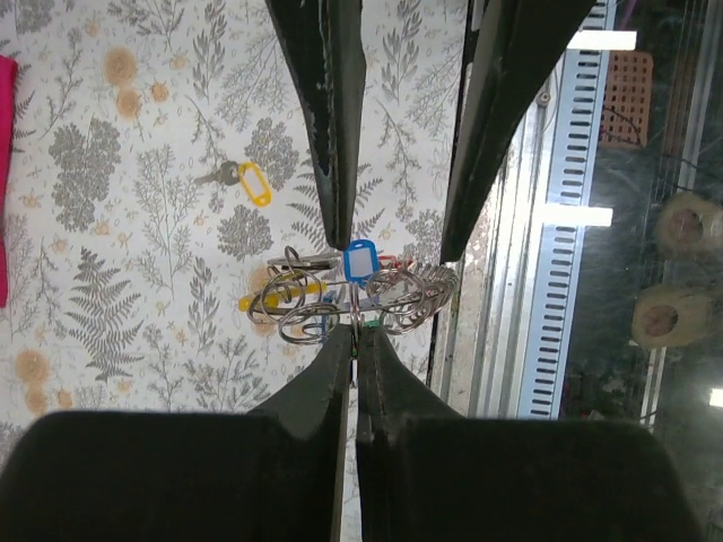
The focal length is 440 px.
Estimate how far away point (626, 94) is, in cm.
40.9
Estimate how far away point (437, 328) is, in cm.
45.1
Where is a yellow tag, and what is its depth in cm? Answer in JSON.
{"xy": [260, 197], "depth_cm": 46.5}
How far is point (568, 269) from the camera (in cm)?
42.7
